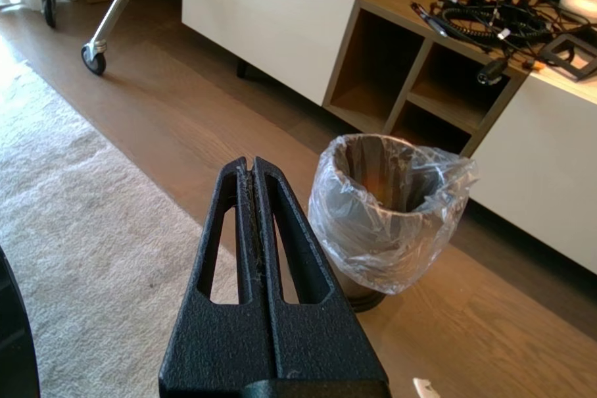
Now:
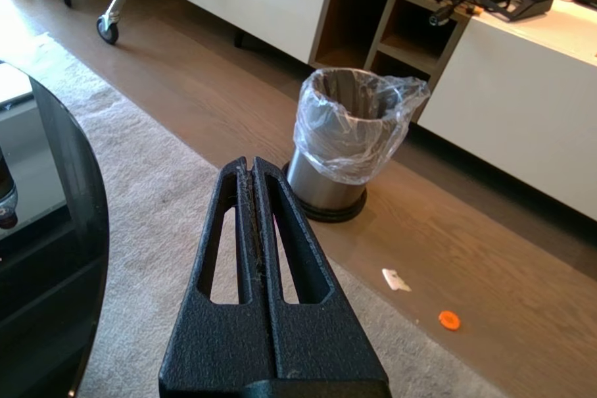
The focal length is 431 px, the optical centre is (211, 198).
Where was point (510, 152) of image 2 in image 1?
[568, 232]
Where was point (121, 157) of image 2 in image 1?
[103, 225]
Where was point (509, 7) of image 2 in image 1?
[575, 60]
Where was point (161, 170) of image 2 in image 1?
[149, 242]
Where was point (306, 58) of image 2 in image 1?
[319, 100]
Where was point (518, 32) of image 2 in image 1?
[588, 95]
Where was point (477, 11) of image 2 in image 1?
[536, 67]
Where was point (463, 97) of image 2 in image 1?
[512, 164]
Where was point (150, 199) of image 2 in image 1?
[136, 282]
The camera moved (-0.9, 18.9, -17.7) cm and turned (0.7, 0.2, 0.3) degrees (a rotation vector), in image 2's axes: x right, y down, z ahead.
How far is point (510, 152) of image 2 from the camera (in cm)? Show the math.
In image 1: (568, 232)
Lens distortion: too large to triangulate
Depth: about 104.0 cm
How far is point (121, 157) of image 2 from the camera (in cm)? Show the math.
In image 1: (103, 225)
Lens distortion: small
With the camera's turn undone = (103, 225) rotated by (-0.7, -0.2, -0.3) degrees = (101, 231)
Disparity in y = 231 - 157 = 74 px
Pixels from centre = 231 - 198 = 33 px
Depth = (focal length * move down - pixels from centre * move ahead) / disparity = (431 * 18.9 - 33 * (-17.7)) / 74 = (8145.9 - (-584.1)) / 74 = 8730 / 74 = 118.0 cm
